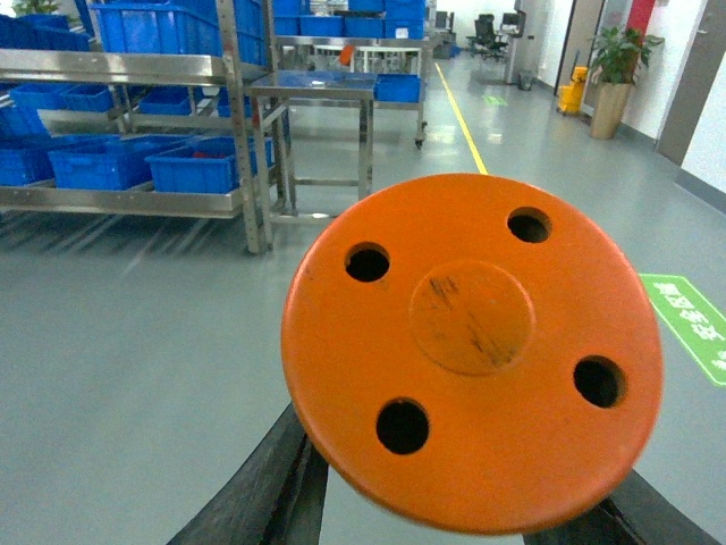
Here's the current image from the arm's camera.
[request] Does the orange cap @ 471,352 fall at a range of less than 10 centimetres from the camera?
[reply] Yes
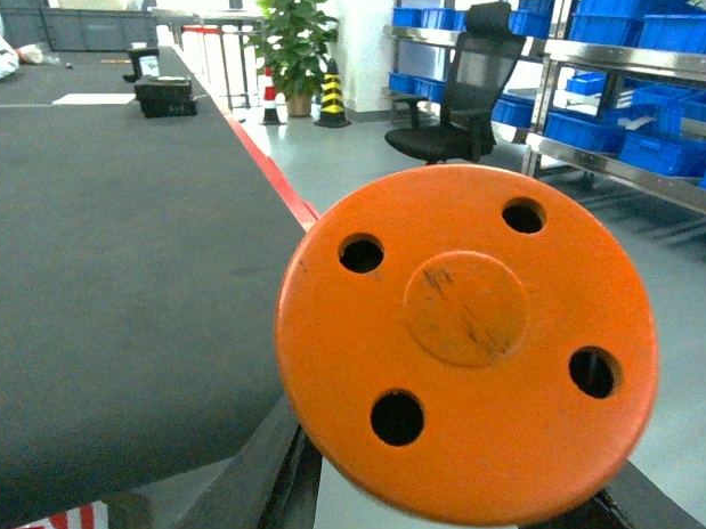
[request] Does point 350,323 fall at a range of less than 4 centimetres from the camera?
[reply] No
